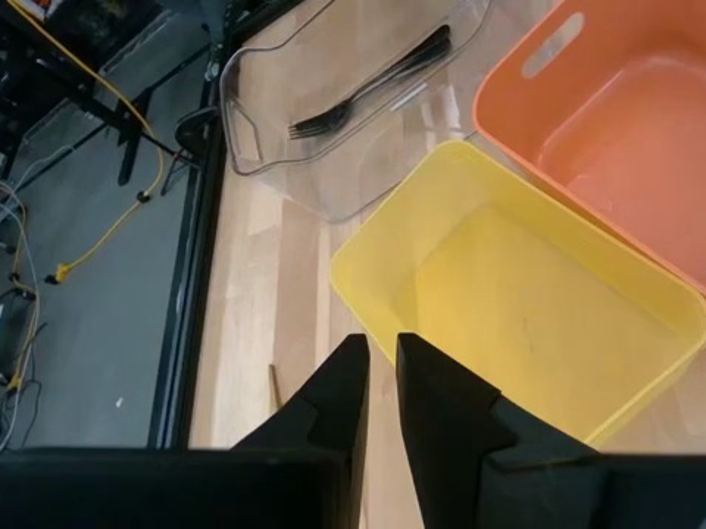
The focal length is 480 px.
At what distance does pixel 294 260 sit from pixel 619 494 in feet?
1.378

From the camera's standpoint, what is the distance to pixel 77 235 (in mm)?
2907

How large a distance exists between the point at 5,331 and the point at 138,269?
1142 mm

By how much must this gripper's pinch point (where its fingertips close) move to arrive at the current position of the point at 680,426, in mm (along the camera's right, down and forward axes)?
(159, 62, 134)

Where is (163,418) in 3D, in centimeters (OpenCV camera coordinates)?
(-18.0, 14.6, 44.2)

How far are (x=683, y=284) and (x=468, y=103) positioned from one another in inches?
9.78

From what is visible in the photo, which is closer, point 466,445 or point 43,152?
point 466,445

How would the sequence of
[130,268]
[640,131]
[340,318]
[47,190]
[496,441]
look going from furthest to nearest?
[47,190], [130,268], [340,318], [640,131], [496,441]

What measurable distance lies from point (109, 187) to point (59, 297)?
732 mm

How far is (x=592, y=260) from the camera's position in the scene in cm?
28.1

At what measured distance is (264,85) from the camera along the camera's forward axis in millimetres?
600

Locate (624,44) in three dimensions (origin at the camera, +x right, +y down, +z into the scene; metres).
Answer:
(0.175, -0.142, 0.314)

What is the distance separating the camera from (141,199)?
2587mm

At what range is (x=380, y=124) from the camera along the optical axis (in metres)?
0.455

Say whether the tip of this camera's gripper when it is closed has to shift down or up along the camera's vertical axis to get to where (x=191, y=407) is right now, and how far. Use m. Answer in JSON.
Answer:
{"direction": "down", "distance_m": 0.117}

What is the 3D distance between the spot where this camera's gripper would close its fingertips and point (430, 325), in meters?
0.241

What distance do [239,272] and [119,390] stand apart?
1.861m

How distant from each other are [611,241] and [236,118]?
19.62 inches

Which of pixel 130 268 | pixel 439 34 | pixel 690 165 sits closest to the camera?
pixel 690 165

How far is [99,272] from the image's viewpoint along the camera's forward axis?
8.373 ft

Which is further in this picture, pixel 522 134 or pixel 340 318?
pixel 340 318

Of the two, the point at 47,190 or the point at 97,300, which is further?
the point at 47,190

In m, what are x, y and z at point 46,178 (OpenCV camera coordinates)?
(-2.419, -0.677, 3.642)

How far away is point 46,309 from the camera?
2.753 m

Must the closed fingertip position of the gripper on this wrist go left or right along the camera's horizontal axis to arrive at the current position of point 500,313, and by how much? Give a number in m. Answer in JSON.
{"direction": "right", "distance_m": 0.091}

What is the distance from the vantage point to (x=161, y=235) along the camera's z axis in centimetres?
233.3

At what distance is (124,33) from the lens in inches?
136.03
